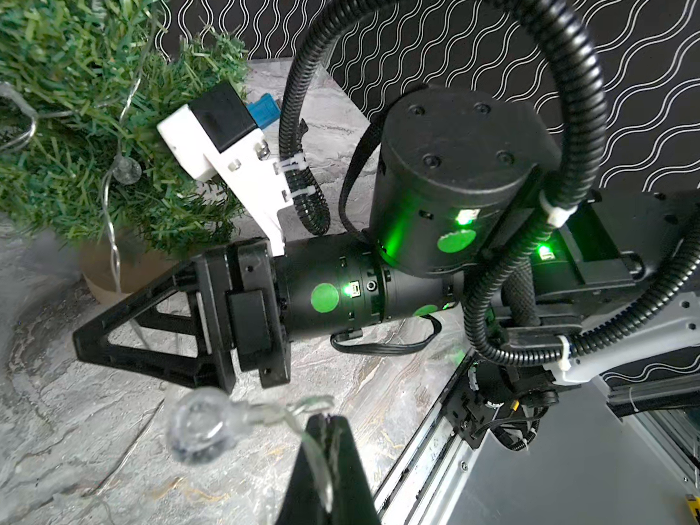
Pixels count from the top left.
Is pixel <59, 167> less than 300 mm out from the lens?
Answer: yes
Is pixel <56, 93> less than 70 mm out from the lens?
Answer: no
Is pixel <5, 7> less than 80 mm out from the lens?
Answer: no
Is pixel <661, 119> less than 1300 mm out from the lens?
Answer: yes
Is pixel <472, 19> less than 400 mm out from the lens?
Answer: no
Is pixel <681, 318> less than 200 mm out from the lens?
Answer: no
